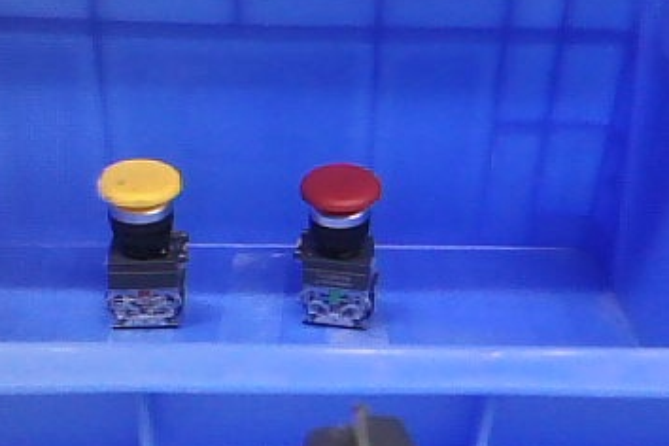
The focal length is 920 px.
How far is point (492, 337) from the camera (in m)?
0.435
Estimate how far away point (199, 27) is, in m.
0.431
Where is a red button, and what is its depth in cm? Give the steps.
Position in the image: (341, 189)
Edges: (301, 188), (380, 188)
Size in pixels = 380 - 301 = 79 px
Actual size ≈ 3.5 cm
Depth = focal length * actual size / size in pixels = 920 * 3.5 / 79 = 40.8 cm
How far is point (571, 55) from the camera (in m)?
0.450
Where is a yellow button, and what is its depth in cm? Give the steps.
Position in the image: (131, 184)
Edges: (99, 185), (182, 185)
Size in pixels = 182 - 99 = 83 px
Actual size ≈ 3.5 cm
Depth = focal length * actual size / size in pixels = 920 * 3.5 / 83 = 38.8 cm
